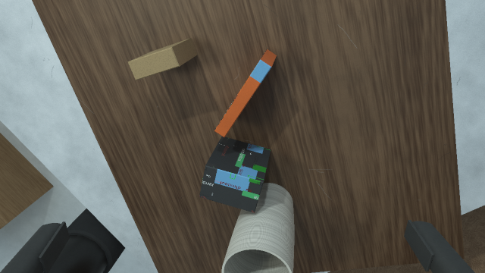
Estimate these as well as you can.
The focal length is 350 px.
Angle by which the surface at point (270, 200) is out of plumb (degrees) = 3
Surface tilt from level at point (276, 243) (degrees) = 90
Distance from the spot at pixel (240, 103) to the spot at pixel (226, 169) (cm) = 6.9
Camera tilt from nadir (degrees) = 25
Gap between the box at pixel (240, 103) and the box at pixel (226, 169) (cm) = 2.7
